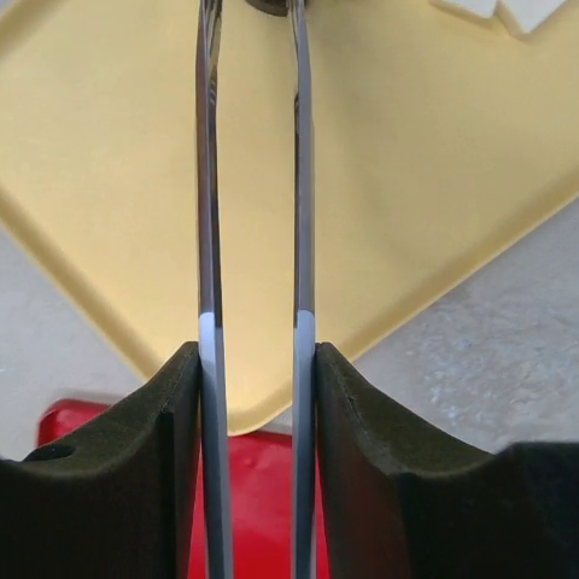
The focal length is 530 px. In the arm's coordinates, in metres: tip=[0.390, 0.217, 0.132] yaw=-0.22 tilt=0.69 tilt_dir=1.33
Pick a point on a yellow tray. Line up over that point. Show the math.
Yellow tray: at (477, 121)
Going straight down, the gripper lands at: (258, 281)
Offset right in the picture ≈ 0.101 m
Offset up in the picture ≈ 0.076 m
Picture right, in the arm's axes = (cos(yaw), sin(yaw)) = (cos(-0.22), sin(-0.22)) = (0.976, -0.218)
Picture up, in the arm's axes = (-sin(yaw), cos(yaw)) = (0.218, 0.976)
Move = offset right × picture right + offset up × picture up = 0.101 × (0.976, -0.218) + 0.076 × (0.218, 0.976) = (0.115, 0.052) m
Goal = tip + move = (0.390, 0.217) + (0.115, 0.052) = (0.505, 0.269) m
Length of the move = √(0.115² + 0.052²) = 0.126 m
Already lined up (within 0.02 m)? 0.126 ≥ 0.02, so no
